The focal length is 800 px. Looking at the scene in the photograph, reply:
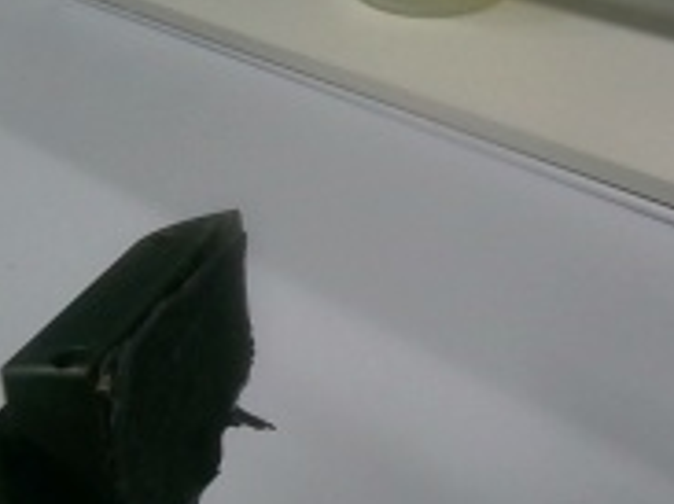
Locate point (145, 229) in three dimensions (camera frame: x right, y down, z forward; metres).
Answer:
(-0.061, -0.007, 0.272)

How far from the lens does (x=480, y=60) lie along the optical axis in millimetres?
295

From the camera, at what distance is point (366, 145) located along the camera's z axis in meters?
0.289

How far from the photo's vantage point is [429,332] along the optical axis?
8.75 inches

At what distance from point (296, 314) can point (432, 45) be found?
131mm

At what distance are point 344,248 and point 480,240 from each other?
4.2 centimetres

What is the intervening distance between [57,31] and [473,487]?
0.977ft

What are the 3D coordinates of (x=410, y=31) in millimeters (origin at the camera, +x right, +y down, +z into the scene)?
(30, -88, 316)

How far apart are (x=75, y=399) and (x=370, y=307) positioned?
0.167 m

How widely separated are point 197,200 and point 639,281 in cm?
14.7

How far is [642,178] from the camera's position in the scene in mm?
238

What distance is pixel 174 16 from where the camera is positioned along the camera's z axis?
356mm

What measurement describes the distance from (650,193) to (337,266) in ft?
0.328

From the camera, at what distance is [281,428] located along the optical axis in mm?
207

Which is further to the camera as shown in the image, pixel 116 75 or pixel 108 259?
pixel 116 75

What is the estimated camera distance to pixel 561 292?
22.4 cm

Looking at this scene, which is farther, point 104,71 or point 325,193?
point 104,71

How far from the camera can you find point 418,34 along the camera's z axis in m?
0.314

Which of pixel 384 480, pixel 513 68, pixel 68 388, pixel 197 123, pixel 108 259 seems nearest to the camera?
pixel 68 388

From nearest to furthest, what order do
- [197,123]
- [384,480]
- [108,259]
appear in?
[384,480]
[108,259]
[197,123]

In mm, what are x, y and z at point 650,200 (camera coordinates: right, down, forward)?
(99, -16, 241)

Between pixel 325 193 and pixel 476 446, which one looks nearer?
pixel 476 446

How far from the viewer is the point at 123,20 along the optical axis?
385 mm
